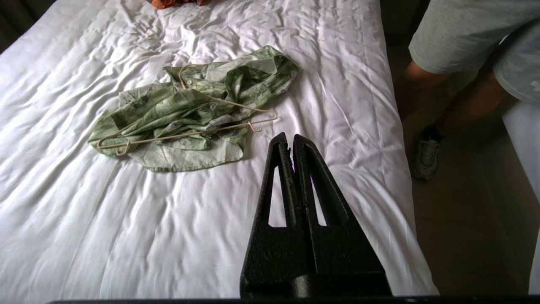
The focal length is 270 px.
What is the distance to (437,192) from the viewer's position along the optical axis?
4.235ft

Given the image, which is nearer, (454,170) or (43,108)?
(43,108)

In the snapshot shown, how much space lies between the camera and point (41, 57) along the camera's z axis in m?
0.776

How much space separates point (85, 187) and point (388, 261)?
1.975 feet

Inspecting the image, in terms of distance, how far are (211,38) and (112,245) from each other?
0.642 m

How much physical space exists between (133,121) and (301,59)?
478 millimetres

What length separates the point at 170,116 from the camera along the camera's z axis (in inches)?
23.73

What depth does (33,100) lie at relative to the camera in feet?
2.243

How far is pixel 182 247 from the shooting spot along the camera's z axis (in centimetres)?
49.0

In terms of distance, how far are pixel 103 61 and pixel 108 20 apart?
0.692 ft

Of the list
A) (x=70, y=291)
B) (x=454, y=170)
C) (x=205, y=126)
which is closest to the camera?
(x=70, y=291)

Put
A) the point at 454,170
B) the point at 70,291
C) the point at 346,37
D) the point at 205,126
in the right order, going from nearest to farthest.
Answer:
1. the point at 70,291
2. the point at 205,126
3. the point at 346,37
4. the point at 454,170

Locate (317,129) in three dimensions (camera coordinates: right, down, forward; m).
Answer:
(0.108, -0.056, 0.633)

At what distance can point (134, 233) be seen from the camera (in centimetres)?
50.2

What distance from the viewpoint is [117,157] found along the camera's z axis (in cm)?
59.6

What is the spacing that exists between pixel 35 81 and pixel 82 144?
288mm

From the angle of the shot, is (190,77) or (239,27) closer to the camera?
(190,77)

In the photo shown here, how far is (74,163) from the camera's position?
1.917 feet

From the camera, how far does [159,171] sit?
57.8 centimetres

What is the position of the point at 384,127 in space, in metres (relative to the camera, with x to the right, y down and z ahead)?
(0.268, -0.061, 0.642)

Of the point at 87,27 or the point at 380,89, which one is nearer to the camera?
the point at 380,89

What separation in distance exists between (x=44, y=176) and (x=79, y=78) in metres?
0.307

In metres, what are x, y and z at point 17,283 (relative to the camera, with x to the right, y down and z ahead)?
(-0.432, 0.220, 0.458)
